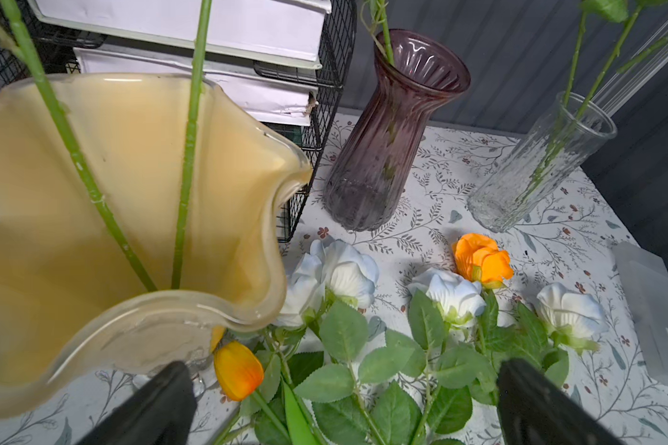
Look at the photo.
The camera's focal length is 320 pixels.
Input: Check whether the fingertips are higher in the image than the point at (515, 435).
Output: yes
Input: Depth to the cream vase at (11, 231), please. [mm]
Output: 132
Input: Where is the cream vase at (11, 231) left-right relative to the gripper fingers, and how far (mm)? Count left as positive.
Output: 138
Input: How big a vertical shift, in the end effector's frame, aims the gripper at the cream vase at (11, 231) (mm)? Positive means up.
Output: 15
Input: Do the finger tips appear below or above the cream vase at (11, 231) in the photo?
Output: below
